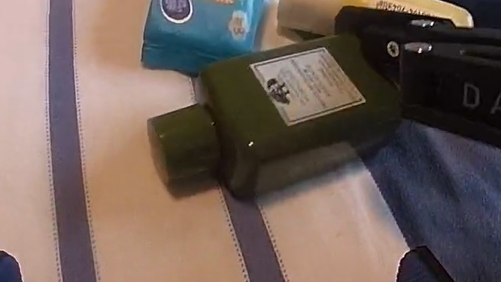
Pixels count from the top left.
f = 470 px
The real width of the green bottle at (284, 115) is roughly 4 centimeters.
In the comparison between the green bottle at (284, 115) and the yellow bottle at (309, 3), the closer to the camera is the green bottle.
